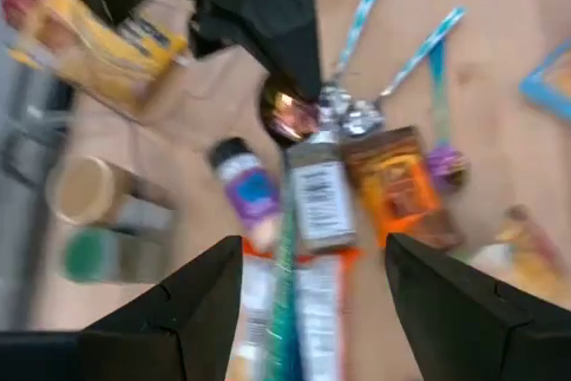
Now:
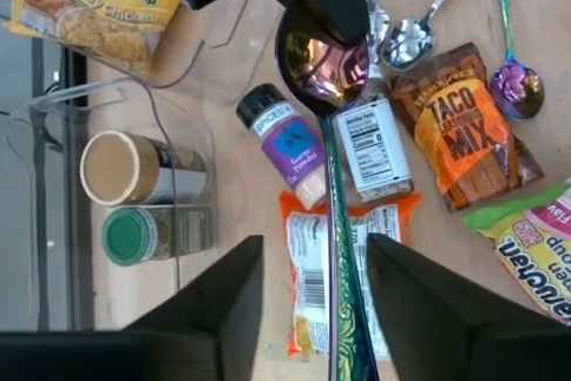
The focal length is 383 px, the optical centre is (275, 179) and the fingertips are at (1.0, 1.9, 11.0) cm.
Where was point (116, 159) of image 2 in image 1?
[90, 182]
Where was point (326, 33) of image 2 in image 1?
[293, 93]
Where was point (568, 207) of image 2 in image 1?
[479, 267]
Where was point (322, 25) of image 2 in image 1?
[291, 86]
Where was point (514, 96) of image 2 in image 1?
[445, 172]
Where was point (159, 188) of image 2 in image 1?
[127, 215]
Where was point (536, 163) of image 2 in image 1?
[460, 231]
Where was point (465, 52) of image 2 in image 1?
[408, 133]
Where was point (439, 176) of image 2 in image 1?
[380, 232]
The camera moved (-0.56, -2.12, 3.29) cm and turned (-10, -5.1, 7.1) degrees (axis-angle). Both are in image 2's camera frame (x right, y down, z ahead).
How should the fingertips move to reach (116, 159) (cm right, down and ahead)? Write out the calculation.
Same point in image 1: (90, 182)
Lens distortion: small
With the camera's turn undone = (90, 182) rotated by (10, 5.1, -7.1) degrees = (127, 136)
Disparity in y = 136 - 159 = -23 px
Pixels from centre = 136 - 179 = -43 px
Depth = (focal length * move down - pixels from centre * move ahead) / disparity = (383 * (-2.12) - (-43) * 3.29) / (-23) = (-811.96 - (-141.47)) / (-23) = -670.49 / (-23) = 29.2 cm
Right of the camera = (x - centre x) * depth / focal length = (116 - 275) * 29.2 / 383 = -12.1 cm
Down from the camera = (y - centre y) * depth / focal length = (159 - 179) * 29.2 / 383 = -1.5 cm
From the fingertips = (right, down, depth) - fingertips = (-12.1, -1.5, 29.2) - (1.0, 1.9, 11.0) = (-13.1, -3.4, 18.2) cm
Between the fingers? no
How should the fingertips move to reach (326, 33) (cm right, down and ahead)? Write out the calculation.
Same point in image 1: (293, 93)
Lens distortion: small
With the camera's turn undone = (293, 93) rotated by (10, 5.1, -7.1) degrees = (314, 14)
Disparity in y = 14 - 33 = -19 px
Pixels from centre = 14 - 179 = -165 px
Depth = (focal length * move down - pixels from centre * move ahead) / disparity = (383 * (-2.12) - (-165) * 3.29) / (-19) = (-811.96 - (-542.85)) / (-19) = -269.11 / (-19) = 14.2 cm
Right of the camera = (x - centre x) * depth / focal length = (326 - 275) * 14.2 / 383 = 1.9 cm
Down from the camera = (y - centre y) * depth / focal length = (33 - 179) * 14.2 / 383 = -5.4 cm
From the fingertips = (right, down, depth) - fingertips = (1.9, -5.4, 14.2) - (1.0, 1.9, 11.0) = (0.9, -7.3, 3.2) cm
Between the fingers? no
